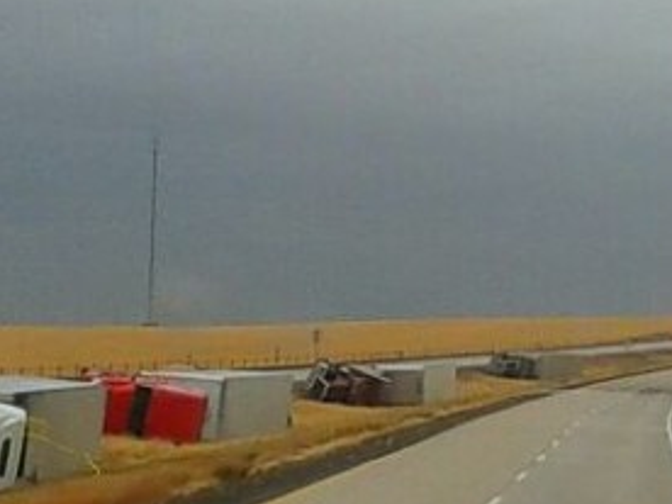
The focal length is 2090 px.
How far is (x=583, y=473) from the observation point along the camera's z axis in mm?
41777

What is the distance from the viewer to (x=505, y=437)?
57.6 m

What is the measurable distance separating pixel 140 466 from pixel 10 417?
18.2 ft

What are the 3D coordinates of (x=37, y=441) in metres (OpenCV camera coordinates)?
(-6.22, 3.96, 43.32)

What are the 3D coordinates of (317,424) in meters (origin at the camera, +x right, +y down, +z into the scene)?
(-0.59, 5.60, 67.61)

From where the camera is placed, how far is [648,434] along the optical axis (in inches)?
2412

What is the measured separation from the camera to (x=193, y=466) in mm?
44239

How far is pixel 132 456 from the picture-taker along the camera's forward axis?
50.7 meters

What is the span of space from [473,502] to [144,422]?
79.0 feet

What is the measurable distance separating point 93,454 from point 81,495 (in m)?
13.3

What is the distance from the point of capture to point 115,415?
56.2 meters

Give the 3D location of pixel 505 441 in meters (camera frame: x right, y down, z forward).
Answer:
(4.41, 4.96, 54.73)

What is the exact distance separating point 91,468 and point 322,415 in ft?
95.5

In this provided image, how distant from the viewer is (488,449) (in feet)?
167

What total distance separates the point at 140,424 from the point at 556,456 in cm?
1298

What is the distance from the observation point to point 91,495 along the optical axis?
1317 inches

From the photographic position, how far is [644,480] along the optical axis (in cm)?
4038
